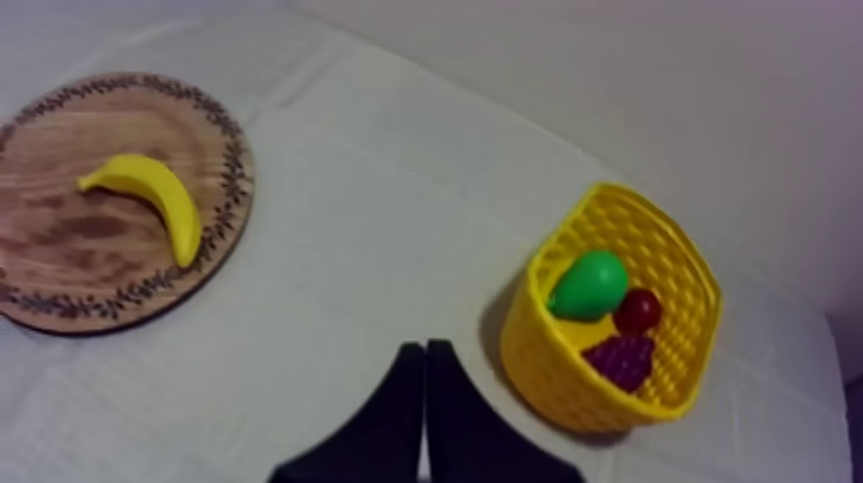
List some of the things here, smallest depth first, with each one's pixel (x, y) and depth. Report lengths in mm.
- round wooden plate: [72, 262]; 326 mm
- yellow basket: [541, 357]; 359 mm
- yellow banana: [148, 179]; 360 mm
- purple grape bunch: [624, 360]; 416 mm
- green pear: [596, 283]; 453 mm
- red plastic fruit: [640, 310]; 470 mm

